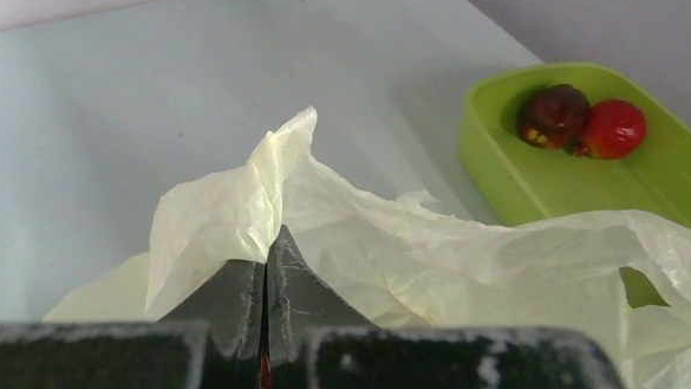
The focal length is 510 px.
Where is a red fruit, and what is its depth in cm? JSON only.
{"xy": [613, 136], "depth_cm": 61.4}
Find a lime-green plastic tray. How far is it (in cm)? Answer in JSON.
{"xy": [676, 181], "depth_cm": 61.4}
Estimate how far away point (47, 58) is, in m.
0.619
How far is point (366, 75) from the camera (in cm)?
69.9
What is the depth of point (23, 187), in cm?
50.4
